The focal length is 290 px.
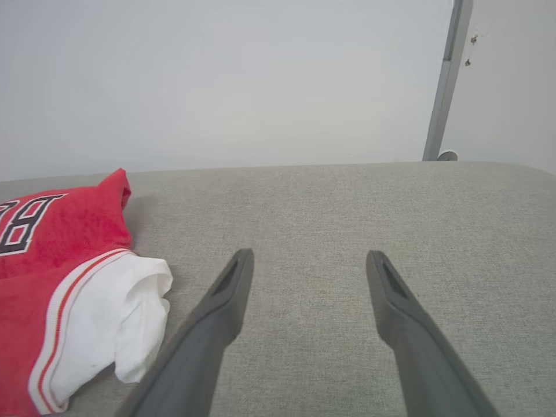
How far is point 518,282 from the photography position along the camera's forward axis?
0.218 m

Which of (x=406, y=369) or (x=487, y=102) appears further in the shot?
(x=487, y=102)

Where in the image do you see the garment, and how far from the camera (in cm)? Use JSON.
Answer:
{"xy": [23, 278], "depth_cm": 22.8}

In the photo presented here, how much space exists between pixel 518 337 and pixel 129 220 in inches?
15.20

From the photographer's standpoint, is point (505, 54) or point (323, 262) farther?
point (505, 54)

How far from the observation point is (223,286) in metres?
0.088

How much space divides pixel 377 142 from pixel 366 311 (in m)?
0.414

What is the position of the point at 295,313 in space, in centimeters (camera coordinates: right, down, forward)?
(1.4, 8.2, 22.5)

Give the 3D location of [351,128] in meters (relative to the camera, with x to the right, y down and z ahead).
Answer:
(0.142, -0.153, 0.539)

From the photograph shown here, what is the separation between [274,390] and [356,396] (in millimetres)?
54

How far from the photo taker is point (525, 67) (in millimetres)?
491

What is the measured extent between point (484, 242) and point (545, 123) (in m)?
0.524

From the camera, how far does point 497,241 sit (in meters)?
0.253

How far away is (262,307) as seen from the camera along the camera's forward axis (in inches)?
9.13

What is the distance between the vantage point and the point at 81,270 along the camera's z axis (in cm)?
22.4

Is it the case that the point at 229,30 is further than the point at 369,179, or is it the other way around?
the point at 229,30

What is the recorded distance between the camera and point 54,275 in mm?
226

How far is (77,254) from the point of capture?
0.835 ft
